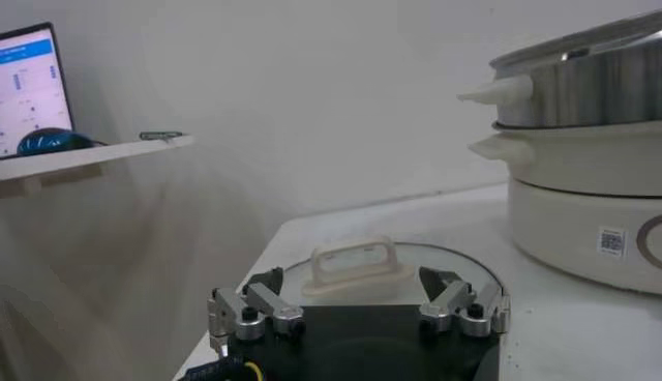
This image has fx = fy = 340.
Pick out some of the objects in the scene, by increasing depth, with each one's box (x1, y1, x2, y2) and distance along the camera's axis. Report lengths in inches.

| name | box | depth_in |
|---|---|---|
| white electric steamer pot | [458, 11, 662, 294] | 10.7 |
| glass pot lid | [280, 238, 503, 305] | 13.8 |
| blue computer mouse | [17, 127, 94, 156] | 16.6 |
| small dark metal object | [139, 131, 184, 141] | 20.9 |
| laptop | [0, 23, 73, 158] | 26.7 |

